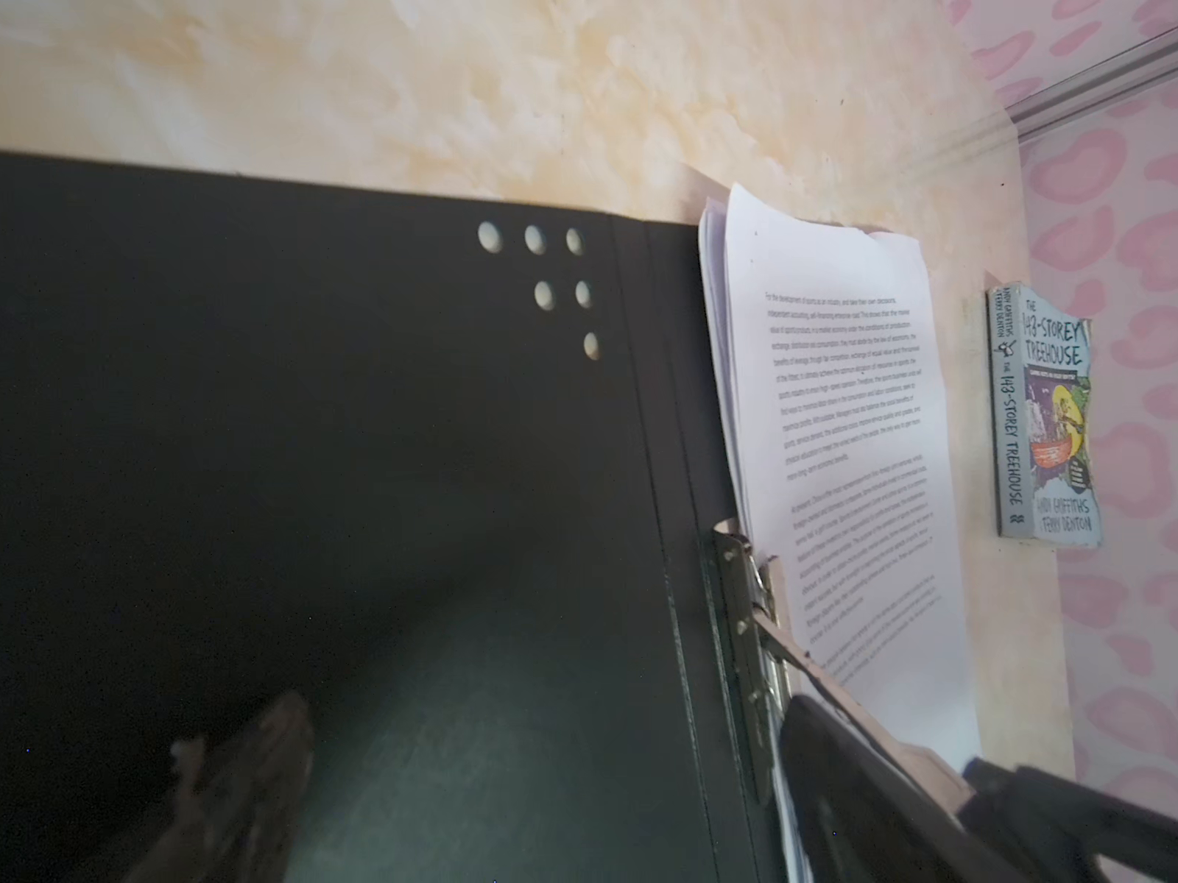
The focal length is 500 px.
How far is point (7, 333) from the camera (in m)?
0.08
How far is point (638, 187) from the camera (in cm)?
17.2
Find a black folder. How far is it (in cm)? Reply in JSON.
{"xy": [244, 452], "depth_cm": 9.7}
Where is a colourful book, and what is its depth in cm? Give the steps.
Pixel: (1039, 341)
Edges: (1038, 296), (1050, 542)
Size in the image = sqrt((1050 - 1038)^2 + (542 - 296)^2) = 246 px
Actual size: about 19.5 cm
Distance = focal length * actual size / size in the image = 500 * 19.5 / 246 = 39.6 cm
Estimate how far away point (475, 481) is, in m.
0.12
